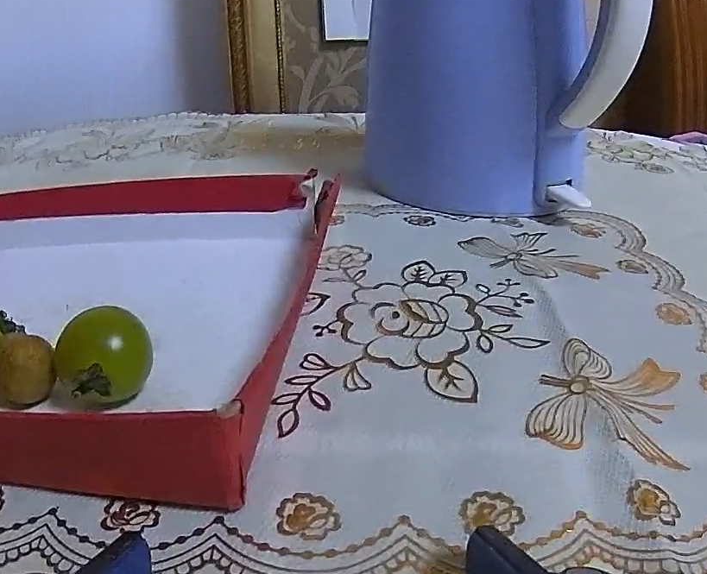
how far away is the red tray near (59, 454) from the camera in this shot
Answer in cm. 16.4 centimetres
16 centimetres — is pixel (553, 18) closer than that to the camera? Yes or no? No
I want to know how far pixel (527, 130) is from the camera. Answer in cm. 35.7 centimetres
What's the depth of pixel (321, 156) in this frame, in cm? 48.9 centimetres
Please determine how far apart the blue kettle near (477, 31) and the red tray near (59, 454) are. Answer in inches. 11.8 inches
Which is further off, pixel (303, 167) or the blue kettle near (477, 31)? Pixel (303, 167)
